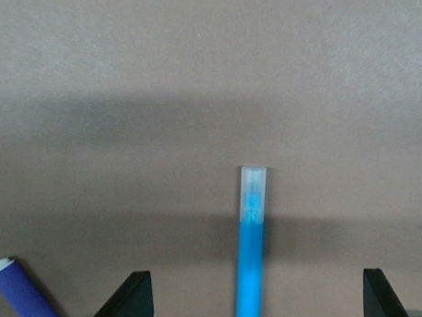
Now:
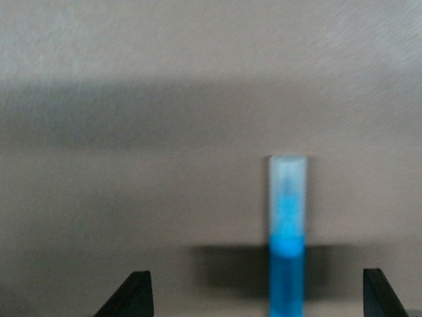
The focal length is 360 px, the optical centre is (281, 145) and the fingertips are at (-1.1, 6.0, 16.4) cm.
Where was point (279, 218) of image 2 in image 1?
[246, 209]
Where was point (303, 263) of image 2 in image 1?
[262, 241]
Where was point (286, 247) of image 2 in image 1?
[251, 230]
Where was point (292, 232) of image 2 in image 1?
[255, 219]
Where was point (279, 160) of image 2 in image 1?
[247, 169]
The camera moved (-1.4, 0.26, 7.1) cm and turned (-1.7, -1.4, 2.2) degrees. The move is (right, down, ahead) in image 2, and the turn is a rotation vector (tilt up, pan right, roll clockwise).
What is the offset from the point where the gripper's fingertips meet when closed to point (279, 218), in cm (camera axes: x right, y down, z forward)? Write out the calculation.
Same point in image 1: (246, 209)
Lens distortion: small
With the camera's turn undone = (246, 209) rotated by (1.7, 1.4, -2.2) degrees = (257, 199)
Shift in x = 257 - 279 = -22 px
Pixels from centre = 257 - 281 = -24 px
Depth = (focal length * move right - pixels from centre * move ahead) / shift = (360 * (-1.4) - (-24) * 7.1) / (-22) = (-504 - (-170.4)) / (-22) = -333.6 / (-22) = 15.2 cm
Right of the camera = (x - centre x) * depth / focal length = (279 - 281) * 15.2 / 360 = -0.1 cm
Down from the camera = (y - centre y) * depth / focal length = (218 - 145) * 15.2 / 360 = 3.1 cm
From the fingertips = (right, down, depth) - fingertips = (-0.1, 3.1, 15.2) - (-1.1, 6.0, 16.4) = (1.0, -2.9, -1.2) cm
Between the fingers? no
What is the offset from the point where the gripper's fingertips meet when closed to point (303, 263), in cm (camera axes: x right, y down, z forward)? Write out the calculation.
Same point in image 1: (262, 241)
Lens distortion: small
With the camera's turn undone = (262, 241) rotated by (1.7, 1.4, -2.2) degrees = (274, 230)
Shift in y = 230 - 263 = -33 px
Pixels from centre = 230 - 145 = 85 px
Depth = (focal length * move down - pixels from centre * move ahead) / shift = (360 * 0.26 - 85 * 7.1) / (-33) = (93.6 - 603.5) / (-33) = -509.9 / (-33) = 15.5 cm
Right of the camera = (x - centre x) * depth / focal length = (303 - 281) * 15.5 / 360 = 0.9 cm
Down from the camera = (y - centre y) * depth / focal length = (263 - 145) * 15.5 / 360 = 5.1 cm
From the fingertips = (right, down, depth) - fingertips = (0.9, 5.1, 15.5) - (-1.1, 6.0, 16.4) = (2.0, -0.9, -0.9) cm
Between the fingers? maybe
